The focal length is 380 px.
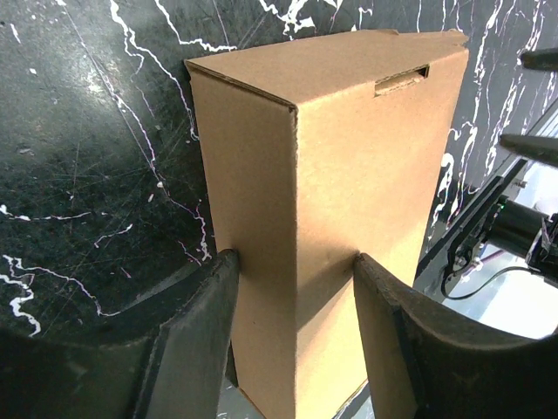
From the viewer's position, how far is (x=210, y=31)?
0.396 ft

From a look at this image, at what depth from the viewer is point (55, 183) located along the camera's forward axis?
0.108m

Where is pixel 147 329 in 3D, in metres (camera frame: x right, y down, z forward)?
(-0.025, 0.023, 0.074)

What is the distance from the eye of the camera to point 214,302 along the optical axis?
108mm

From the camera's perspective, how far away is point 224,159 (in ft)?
0.402

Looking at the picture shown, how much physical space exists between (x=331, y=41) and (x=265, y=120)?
66 mm

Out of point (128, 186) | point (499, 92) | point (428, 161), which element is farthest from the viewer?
point (499, 92)

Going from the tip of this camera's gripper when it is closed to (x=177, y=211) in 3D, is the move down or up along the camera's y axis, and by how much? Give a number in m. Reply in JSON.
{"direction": "up", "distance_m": 0.018}

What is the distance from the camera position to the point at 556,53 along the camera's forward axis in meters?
0.123

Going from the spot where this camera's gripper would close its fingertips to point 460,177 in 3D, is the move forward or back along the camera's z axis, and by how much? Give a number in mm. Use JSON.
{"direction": "forward", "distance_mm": 199}

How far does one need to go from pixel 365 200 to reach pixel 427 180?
47 mm

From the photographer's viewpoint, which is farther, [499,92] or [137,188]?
[499,92]

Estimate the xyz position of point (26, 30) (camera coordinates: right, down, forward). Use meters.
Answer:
(-0.058, -0.042, 0.090)

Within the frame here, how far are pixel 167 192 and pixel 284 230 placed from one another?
48 millimetres

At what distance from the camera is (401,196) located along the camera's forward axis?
0.148 m

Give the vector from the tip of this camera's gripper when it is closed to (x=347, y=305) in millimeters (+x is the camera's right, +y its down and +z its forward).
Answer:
(22, 20, 3)

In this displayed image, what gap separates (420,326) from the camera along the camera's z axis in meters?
0.073

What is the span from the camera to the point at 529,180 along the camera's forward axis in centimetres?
57.8

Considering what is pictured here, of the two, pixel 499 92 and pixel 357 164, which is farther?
pixel 499 92

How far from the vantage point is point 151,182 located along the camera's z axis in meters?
0.128

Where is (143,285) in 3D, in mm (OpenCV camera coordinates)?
(-51, 29, 144)

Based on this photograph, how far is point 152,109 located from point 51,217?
0.140 feet

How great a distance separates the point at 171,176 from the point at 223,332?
5.5 cm

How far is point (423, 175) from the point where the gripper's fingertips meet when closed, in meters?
0.064

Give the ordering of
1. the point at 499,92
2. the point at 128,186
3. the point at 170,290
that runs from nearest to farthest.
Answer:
the point at 170,290, the point at 128,186, the point at 499,92

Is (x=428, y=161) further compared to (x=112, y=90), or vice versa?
(x=428, y=161)

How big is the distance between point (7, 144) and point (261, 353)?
0.116m
